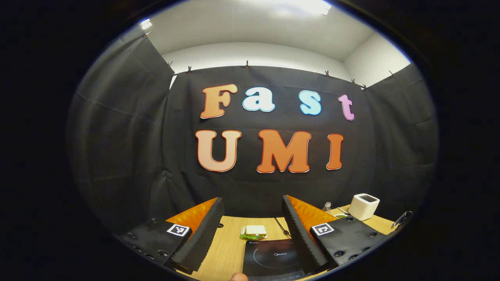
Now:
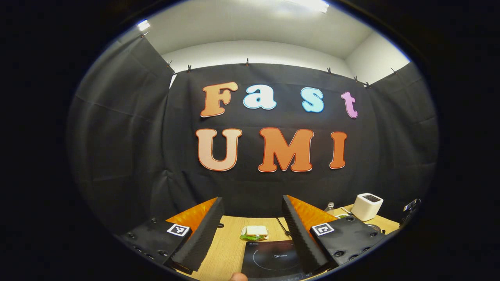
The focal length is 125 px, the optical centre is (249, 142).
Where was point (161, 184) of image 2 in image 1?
[161, 185]
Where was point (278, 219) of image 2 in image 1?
[276, 219]
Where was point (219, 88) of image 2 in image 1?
[219, 90]
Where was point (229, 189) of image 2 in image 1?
[228, 189]
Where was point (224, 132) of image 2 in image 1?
[223, 133]
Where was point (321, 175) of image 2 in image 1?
[318, 175]
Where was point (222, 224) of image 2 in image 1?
[221, 224]
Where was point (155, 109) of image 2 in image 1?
[155, 110]
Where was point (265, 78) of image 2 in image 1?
[264, 80]
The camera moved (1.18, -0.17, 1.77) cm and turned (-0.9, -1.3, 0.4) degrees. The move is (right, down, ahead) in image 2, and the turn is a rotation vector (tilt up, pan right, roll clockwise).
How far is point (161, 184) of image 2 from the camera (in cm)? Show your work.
Match in image 1: (161, 185)
Lens distortion: too large to triangulate
Estimated depth: about 62.5 cm
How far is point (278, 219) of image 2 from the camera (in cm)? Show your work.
Match in image 1: (276, 219)
Lens distortion: too large to triangulate
Estimated depth: about 61.2 cm
